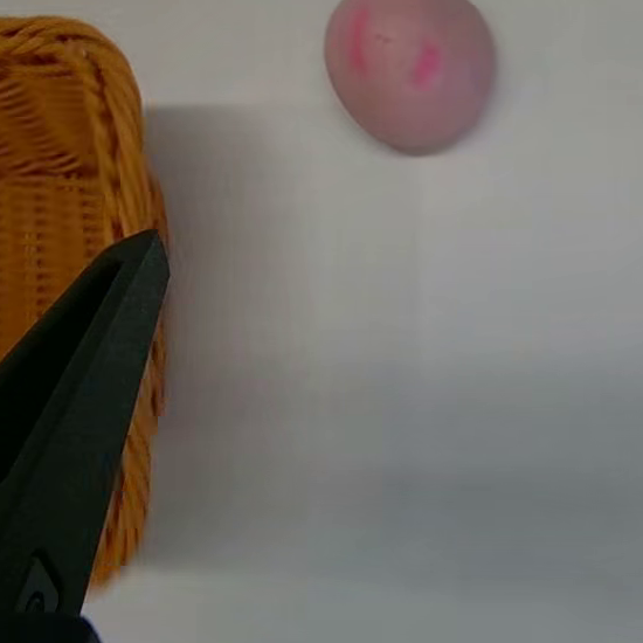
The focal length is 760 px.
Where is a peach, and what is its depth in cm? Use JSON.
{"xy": [410, 62], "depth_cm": 28.6}
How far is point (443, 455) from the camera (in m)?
0.32
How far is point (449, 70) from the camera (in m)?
0.29
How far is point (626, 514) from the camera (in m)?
0.31
